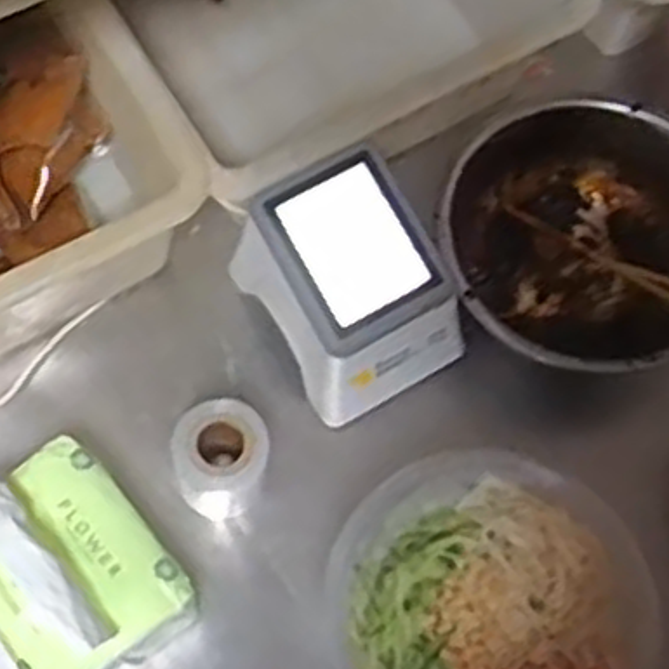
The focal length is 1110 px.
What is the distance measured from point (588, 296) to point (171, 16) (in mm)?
351

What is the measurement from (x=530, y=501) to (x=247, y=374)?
0.639ft

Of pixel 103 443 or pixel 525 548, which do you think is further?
pixel 103 443

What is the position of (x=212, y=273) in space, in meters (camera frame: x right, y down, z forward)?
(-0.078, -0.039, 0.716)

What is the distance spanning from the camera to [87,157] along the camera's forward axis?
72.2 centimetres

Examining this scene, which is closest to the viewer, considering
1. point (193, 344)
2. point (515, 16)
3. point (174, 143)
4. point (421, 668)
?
point (421, 668)

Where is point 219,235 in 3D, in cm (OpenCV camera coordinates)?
(-7.4, -6.4, 71.9)

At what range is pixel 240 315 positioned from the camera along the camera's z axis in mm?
708

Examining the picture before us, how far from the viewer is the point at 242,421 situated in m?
0.613

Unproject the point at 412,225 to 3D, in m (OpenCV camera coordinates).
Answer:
(0.044, -0.062, 0.626)

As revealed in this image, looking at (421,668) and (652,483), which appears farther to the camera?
(652,483)

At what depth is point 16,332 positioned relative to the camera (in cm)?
68.0

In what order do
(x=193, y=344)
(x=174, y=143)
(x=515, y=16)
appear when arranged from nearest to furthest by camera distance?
(x=174, y=143) < (x=193, y=344) < (x=515, y=16)

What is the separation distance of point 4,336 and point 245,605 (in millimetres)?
219

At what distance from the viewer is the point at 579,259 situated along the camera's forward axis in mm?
713

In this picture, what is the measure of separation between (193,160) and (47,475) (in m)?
0.189

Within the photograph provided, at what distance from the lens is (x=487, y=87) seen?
2.357 feet

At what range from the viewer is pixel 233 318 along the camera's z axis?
2.317 ft

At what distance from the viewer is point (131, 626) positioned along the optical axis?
22.38 inches

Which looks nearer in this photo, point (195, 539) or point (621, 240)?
point (195, 539)

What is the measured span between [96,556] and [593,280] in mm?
360

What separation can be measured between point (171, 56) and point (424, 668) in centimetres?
45.5

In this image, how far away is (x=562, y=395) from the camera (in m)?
0.705
